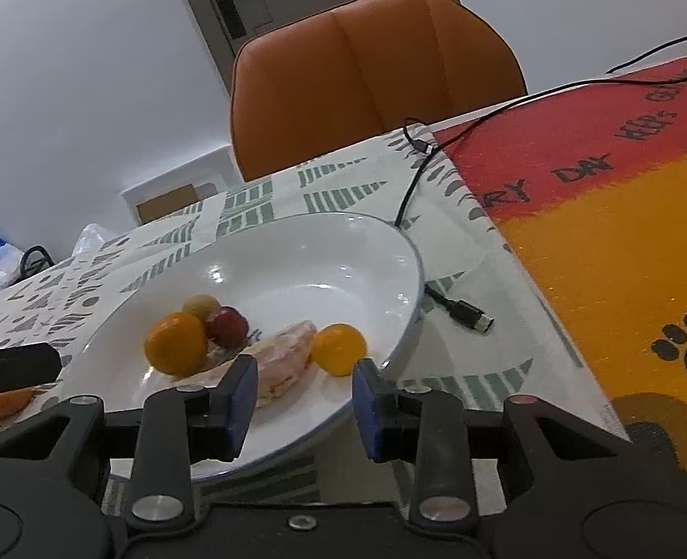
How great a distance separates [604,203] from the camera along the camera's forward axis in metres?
0.286

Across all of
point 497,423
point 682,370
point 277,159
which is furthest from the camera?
point 277,159

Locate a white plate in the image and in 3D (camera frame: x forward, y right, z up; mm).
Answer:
(354, 250), at (277, 7, 16)

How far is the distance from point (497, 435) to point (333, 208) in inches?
12.91

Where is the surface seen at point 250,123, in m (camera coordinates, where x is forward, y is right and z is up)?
(0.687, -0.135, 0.229)

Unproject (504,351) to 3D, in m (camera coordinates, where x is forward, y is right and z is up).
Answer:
(0.209, 0.072, -0.033)

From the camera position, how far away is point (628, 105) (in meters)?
0.395

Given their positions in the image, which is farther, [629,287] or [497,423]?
[629,287]

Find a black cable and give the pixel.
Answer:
(453,306)

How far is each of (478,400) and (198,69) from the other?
5.343ft

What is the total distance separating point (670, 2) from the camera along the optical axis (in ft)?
1.870

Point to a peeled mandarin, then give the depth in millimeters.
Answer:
(339, 350), 219 millimeters

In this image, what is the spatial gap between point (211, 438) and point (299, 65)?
72.5 cm

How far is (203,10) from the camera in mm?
1420

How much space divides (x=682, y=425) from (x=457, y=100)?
0.679m

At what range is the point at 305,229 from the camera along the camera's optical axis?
305mm

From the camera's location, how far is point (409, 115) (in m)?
0.760

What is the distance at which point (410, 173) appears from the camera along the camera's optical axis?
404 millimetres

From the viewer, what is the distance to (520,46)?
4.000 ft

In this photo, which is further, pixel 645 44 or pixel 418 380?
pixel 645 44

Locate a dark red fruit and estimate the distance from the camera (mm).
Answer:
(227, 326), 267 mm
